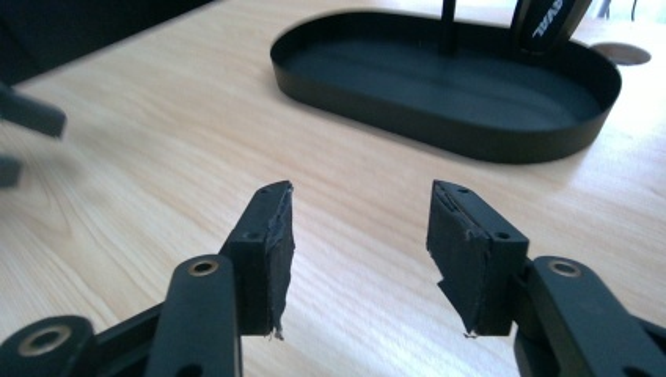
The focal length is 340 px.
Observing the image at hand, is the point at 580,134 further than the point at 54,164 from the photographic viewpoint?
No

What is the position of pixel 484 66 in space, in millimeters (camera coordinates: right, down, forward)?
(145, -116, 324)

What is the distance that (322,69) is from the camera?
355mm

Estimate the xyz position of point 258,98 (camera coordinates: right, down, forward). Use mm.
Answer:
(-71, -87, 330)

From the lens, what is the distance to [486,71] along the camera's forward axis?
1.043ft

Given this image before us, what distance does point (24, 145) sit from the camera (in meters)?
0.315

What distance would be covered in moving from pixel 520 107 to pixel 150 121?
1.072ft

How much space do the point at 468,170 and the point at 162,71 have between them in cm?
35.6

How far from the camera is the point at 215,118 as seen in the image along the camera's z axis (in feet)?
1.024

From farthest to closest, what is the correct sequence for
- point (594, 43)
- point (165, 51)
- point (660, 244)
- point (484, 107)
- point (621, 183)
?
1. point (165, 51)
2. point (594, 43)
3. point (484, 107)
4. point (621, 183)
5. point (660, 244)

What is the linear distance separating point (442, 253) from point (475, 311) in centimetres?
2.0

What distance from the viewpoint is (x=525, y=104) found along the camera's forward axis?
0.907 feet

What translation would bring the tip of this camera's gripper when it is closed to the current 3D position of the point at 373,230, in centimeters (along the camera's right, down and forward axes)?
(1.6, 1.9, 9.5)

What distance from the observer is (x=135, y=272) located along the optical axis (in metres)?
0.203

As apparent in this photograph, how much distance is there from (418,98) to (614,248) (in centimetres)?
17.9

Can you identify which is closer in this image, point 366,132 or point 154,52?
point 366,132

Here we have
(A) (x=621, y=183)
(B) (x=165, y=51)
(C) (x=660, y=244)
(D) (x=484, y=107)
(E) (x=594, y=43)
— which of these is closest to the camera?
(C) (x=660, y=244)

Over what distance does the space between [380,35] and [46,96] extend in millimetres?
384

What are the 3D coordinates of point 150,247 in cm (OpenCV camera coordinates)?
(-11.6, 3.8, 21.5)

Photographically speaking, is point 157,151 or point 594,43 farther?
point 594,43

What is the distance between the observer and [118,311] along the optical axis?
18.6 centimetres

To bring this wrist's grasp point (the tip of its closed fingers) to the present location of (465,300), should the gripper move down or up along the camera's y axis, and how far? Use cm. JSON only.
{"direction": "down", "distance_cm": 2.0}

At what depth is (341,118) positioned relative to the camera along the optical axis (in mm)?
292

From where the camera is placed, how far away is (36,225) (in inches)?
9.44

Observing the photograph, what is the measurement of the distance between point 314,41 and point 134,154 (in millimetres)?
227

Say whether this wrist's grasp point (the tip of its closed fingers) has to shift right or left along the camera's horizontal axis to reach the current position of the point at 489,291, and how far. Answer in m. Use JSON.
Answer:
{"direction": "right", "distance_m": 0.025}

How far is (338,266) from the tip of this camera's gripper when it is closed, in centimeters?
8.8
